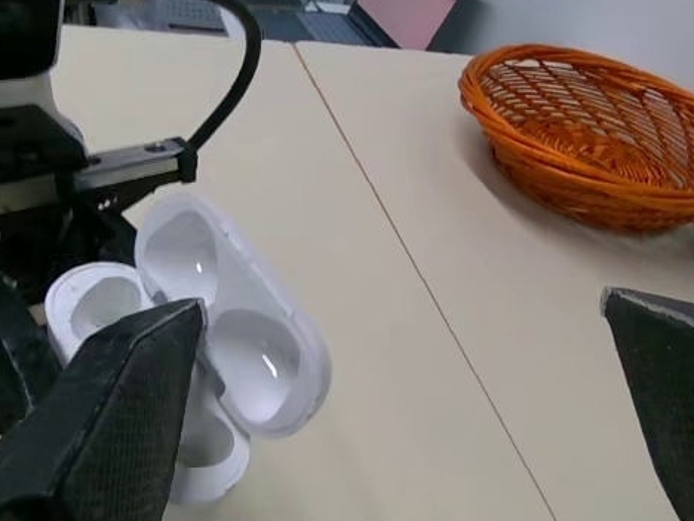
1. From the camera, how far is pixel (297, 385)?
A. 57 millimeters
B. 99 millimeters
B. 99 millimeters
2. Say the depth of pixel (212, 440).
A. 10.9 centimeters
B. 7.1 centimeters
A. 10.9 centimeters
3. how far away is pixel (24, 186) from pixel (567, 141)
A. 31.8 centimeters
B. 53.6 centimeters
B. 53.6 centimeters
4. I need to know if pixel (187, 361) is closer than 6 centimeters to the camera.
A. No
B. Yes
A. No
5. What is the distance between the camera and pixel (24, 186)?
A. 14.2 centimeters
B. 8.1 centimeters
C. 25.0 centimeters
A. 14.2 centimeters
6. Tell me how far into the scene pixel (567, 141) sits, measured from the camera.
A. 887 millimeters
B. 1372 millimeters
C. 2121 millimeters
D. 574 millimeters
D. 574 millimeters
